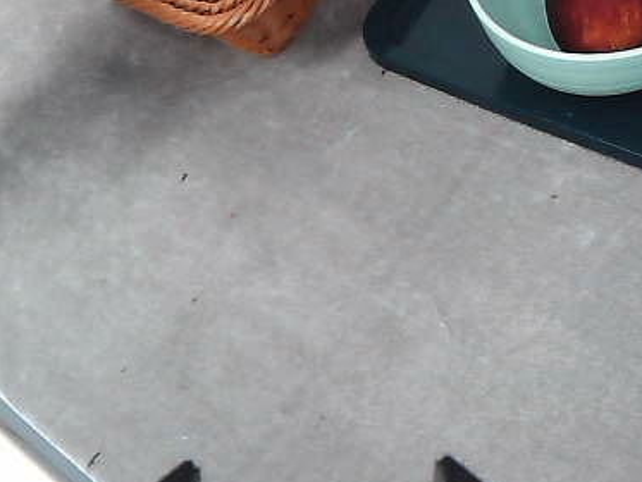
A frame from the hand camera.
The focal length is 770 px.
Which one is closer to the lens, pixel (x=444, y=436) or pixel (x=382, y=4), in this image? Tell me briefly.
The nearer one is pixel (x=444, y=436).
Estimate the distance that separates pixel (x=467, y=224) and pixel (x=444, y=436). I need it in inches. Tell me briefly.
Somewhere around 3.9 inches.
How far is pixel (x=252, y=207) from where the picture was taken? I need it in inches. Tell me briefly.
Around 16.0 inches.
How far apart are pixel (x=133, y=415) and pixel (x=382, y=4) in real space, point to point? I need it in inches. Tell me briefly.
~10.0 inches
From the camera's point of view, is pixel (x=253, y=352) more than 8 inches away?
Yes
